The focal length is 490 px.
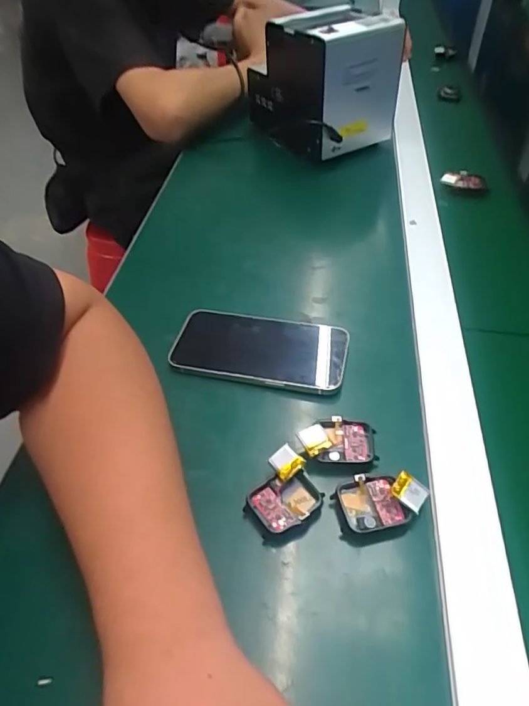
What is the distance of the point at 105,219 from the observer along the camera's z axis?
1.112 meters

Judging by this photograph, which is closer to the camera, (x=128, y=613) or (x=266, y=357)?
(x=128, y=613)

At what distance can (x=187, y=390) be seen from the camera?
397mm

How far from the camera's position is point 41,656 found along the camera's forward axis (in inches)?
10.61

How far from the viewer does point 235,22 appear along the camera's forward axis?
35.47 inches

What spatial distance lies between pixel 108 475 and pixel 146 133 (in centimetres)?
62.9

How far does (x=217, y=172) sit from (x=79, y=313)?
45.4 centimetres

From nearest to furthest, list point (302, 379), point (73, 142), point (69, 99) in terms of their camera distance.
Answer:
point (302, 379), point (69, 99), point (73, 142)

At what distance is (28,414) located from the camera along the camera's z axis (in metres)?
0.302

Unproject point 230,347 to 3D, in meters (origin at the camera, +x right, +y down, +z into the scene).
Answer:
(-0.029, -0.005, 0.416)

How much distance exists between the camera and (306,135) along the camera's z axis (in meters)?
0.638

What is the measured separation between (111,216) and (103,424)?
0.888 meters

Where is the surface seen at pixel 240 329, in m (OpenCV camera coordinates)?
(-0.021, -0.021, 0.435)

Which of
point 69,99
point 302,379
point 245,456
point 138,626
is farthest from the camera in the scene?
point 69,99

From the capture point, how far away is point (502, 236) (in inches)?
26.32

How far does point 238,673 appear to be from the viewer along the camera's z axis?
0.709ft

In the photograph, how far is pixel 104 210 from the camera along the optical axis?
108.7cm

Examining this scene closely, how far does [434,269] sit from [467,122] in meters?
0.251

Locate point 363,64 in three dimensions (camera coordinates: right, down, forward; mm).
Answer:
(115, -335, 571)

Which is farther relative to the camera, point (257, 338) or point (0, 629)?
point (257, 338)

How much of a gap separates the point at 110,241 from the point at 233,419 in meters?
0.921

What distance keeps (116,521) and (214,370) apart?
0.161 meters

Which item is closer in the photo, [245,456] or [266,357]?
[245,456]
